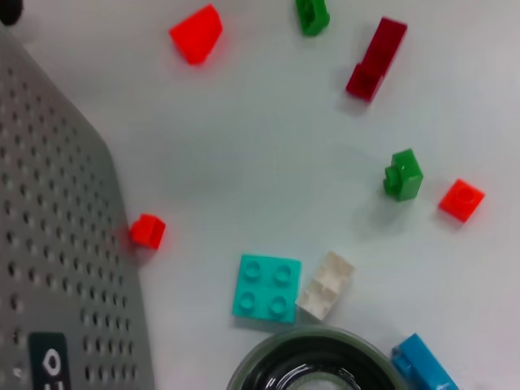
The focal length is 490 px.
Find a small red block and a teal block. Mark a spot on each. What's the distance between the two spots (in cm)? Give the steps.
Small red block: at (147, 231), depth: about 25.7 cm
Teal block: at (266, 294), depth: about 24.2 cm
Gap across the image: about 6.8 cm
Depth gap = 25.7 - 24.2 = 1.5 cm
Distance = sqrt(gap across the image^2 + depth gap^2) = sqrt(6.8^2 + 1.5^2) = 7.0 cm
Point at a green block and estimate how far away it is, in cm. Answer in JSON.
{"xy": [403, 180], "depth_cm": 22.9}
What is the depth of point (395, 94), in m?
0.277
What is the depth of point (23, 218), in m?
0.164
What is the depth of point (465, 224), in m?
0.248
